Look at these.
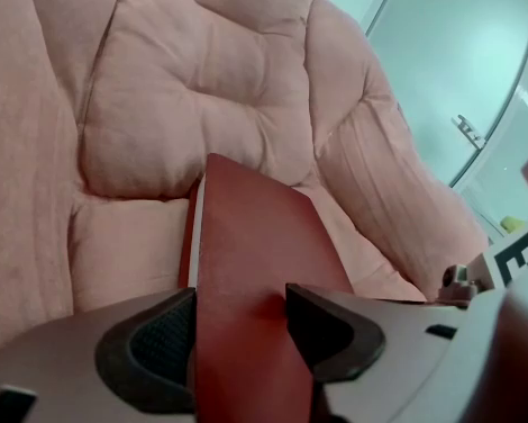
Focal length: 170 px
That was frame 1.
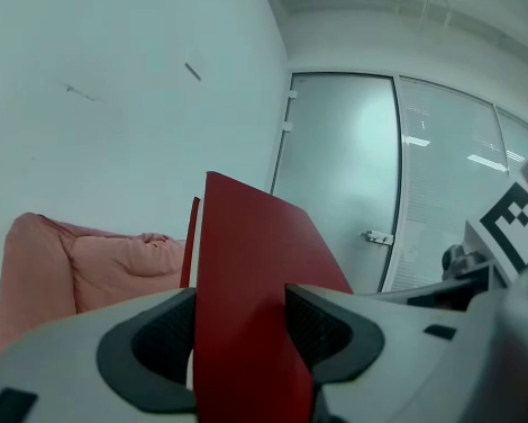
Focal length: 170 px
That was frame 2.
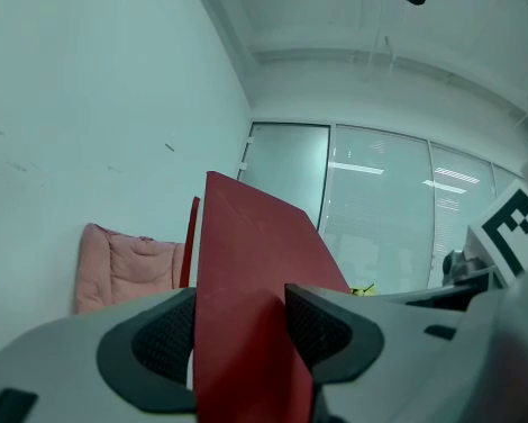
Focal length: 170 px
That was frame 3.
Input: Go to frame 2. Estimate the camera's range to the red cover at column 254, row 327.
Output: The camera depth at the red cover at column 254, row 327 is 10.2 cm.
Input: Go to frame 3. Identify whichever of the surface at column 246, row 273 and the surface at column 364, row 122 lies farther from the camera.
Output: Of the pair the surface at column 246, row 273 and the surface at column 364, row 122, the one farther out is the surface at column 364, row 122.
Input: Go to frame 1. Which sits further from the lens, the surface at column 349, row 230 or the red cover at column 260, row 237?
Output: Given the red cover at column 260, row 237 and the surface at column 349, row 230, the farther one from the lens is the surface at column 349, row 230.
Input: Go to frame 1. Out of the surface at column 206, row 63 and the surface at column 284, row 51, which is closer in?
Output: The nearer to the camera, of the surface at column 206, row 63 and the surface at column 284, row 51, is the surface at column 206, row 63.
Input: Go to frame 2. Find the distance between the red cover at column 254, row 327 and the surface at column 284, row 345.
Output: Taking depth into account, the red cover at column 254, row 327 and the surface at column 284, row 345 are 2.7 cm apart.
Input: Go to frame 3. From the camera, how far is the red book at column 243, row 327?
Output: The distance between the lens and the red book at column 243, row 327 is 10.0 cm.
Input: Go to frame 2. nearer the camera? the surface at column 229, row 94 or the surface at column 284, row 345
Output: Comparing the surface at column 229, row 94 and the surface at column 284, row 345, the smaller distance from the camera belongs to the surface at column 284, row 345.
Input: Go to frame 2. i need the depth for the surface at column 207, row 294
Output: The range from the camera to the surface at column 207, row 294 is 9.9 cm.
